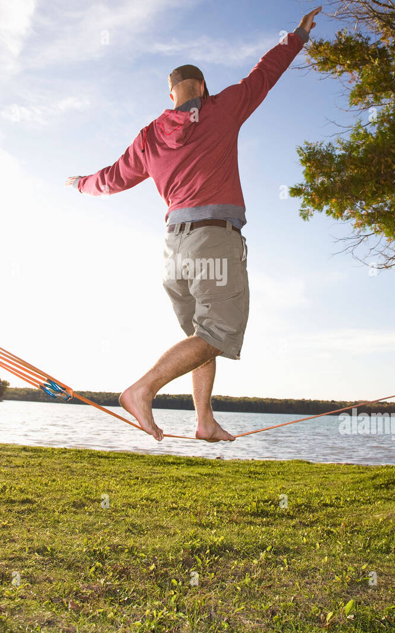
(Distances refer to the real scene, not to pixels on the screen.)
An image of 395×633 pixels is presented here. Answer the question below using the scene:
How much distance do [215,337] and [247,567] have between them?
2977 millimetres

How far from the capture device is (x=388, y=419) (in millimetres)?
9587

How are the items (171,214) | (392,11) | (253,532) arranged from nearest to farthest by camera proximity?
(171,214) < (253,532) < (392,11)

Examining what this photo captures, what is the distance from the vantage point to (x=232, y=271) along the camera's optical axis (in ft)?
10.3

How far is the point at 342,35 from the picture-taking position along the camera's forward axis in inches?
404

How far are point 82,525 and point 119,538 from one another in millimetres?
731

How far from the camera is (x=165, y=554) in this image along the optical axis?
5193 mm

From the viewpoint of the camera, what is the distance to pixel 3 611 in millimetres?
3761

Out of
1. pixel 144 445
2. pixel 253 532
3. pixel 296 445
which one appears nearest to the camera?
pixel 253 532

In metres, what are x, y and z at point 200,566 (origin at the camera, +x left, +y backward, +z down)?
(-0.02, -4.94, 2.37)

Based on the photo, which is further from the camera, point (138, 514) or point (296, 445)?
point (296, 445)

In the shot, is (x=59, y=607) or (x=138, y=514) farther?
(x=138, y=514)

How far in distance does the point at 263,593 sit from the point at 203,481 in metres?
5.55

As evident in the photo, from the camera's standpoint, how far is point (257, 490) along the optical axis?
29.3 feet

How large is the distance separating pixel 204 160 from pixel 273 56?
0.99 m

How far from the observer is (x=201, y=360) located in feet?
10.3

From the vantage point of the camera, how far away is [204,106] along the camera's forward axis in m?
3.26

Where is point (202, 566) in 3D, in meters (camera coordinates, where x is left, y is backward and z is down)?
(-0.05, -4.95, 2.37)

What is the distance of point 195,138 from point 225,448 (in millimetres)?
21060

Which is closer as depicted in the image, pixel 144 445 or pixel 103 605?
pixel 103 605

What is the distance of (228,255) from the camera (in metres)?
3.13

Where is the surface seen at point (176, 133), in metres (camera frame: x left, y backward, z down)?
(0.14, -3.22, -1.17)

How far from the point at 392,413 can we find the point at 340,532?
14.5 feet
